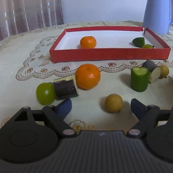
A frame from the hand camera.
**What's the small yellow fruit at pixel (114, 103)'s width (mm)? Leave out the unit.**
25

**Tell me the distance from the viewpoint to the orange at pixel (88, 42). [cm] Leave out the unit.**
27.8

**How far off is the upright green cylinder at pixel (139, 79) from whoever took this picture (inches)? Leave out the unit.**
6.8

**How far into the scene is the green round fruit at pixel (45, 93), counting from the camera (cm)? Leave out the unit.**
14.3

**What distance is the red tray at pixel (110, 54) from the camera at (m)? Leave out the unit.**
0.250

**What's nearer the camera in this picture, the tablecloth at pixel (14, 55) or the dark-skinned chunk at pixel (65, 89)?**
dark-skinned chunk

